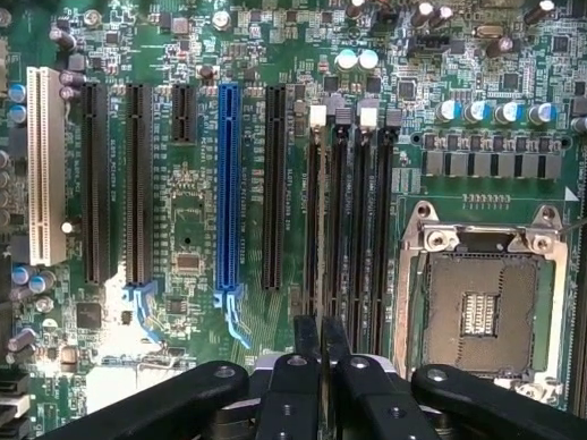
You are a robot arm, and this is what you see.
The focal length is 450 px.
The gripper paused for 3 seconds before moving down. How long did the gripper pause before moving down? 3 seconds
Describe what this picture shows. A black two-fingered gripper is positioned over a green computer motherboard with expansion slots, memory slots and a processor socket.
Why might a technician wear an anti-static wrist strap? It safely drains static charge so that sensitive electronics aren't damaged.
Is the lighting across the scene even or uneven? Uneven, with some bright patches
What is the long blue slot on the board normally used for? Plugging in an expansion card
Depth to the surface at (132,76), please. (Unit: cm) Maybe 19.5 centimetres.
